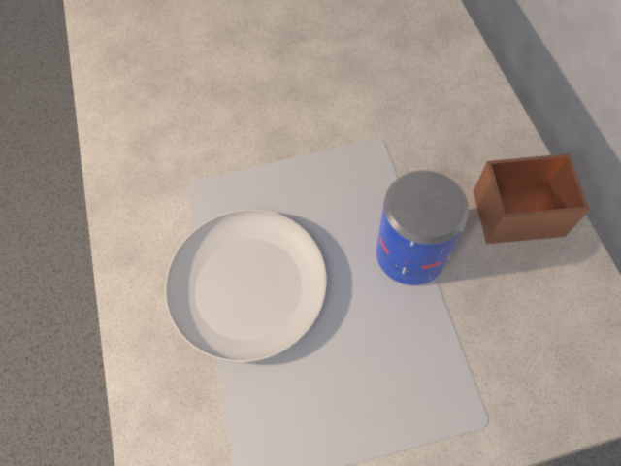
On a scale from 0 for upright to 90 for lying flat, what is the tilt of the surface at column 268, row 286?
90°.
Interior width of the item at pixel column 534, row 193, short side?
5.8 cm.
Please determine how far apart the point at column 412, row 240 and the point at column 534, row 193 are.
21.3 cm.
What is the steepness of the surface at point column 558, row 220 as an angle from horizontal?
90°.
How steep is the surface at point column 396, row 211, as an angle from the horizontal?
1°.
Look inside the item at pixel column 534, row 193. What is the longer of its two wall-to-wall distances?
7.7 cm.
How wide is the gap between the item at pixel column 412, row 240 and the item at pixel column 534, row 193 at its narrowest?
4.4 cm.
